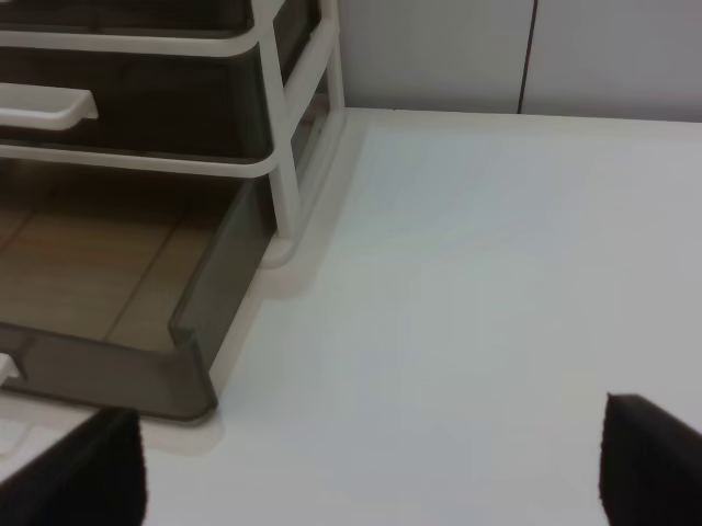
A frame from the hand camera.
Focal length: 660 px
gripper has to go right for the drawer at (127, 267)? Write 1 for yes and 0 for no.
0
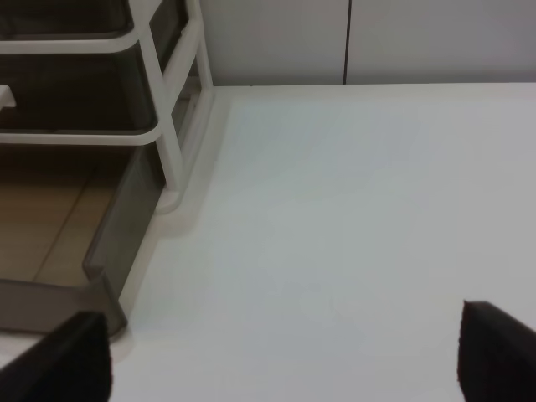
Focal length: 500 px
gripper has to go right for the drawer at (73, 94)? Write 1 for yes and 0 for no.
0
